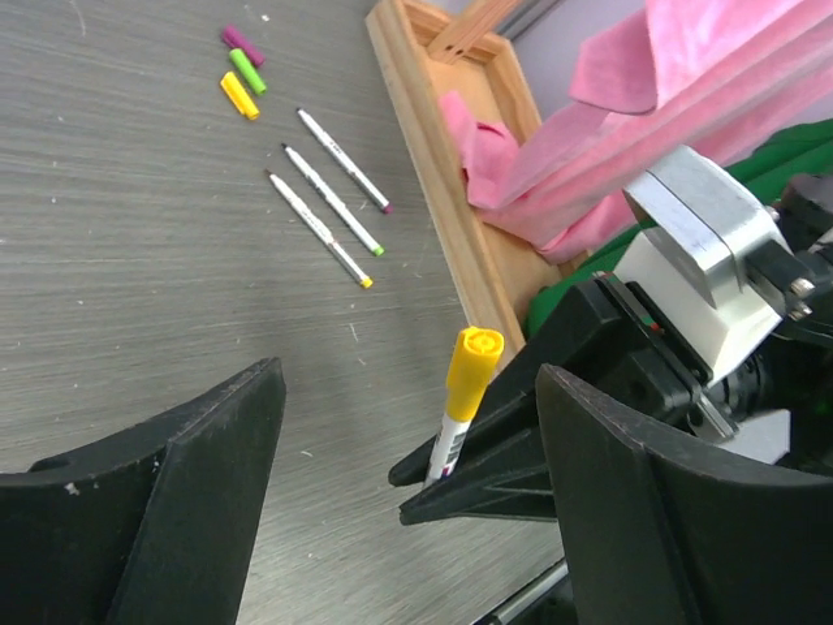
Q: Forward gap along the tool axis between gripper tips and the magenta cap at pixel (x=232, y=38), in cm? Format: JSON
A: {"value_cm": 40}
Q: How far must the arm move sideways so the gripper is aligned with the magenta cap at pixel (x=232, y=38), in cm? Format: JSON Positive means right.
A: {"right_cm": -17}
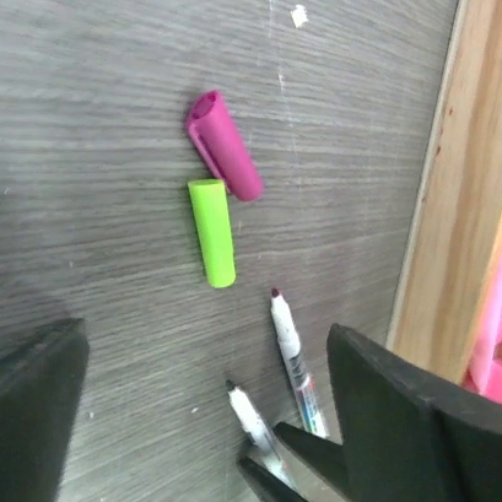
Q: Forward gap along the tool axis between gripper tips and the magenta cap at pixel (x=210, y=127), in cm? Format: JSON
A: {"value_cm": 5}
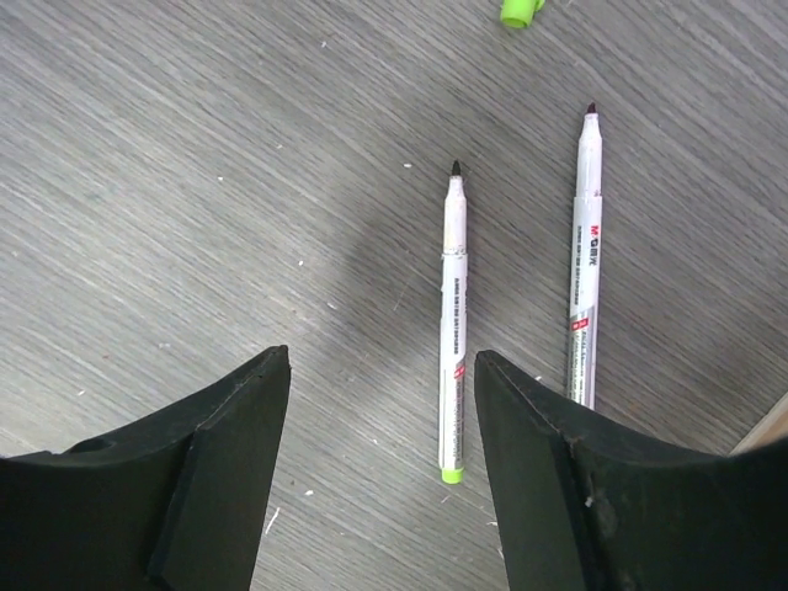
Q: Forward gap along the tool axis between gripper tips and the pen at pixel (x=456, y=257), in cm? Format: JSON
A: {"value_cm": 5}
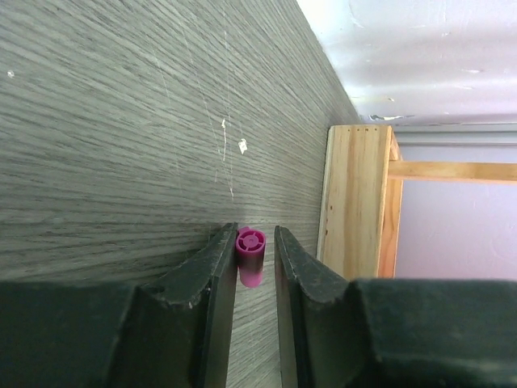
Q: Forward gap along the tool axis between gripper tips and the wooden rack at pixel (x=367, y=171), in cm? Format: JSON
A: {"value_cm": 10}
